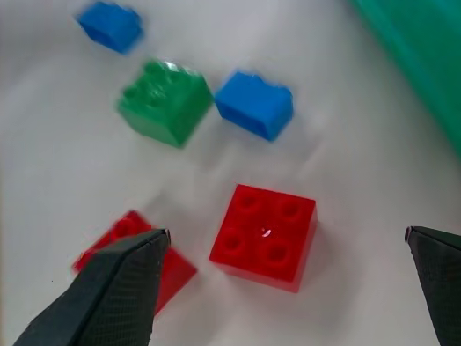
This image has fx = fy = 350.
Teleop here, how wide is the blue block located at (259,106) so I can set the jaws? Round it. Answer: 0.02 m
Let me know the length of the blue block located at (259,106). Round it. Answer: 0.04 m
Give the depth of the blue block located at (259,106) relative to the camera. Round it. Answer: 0.16 m
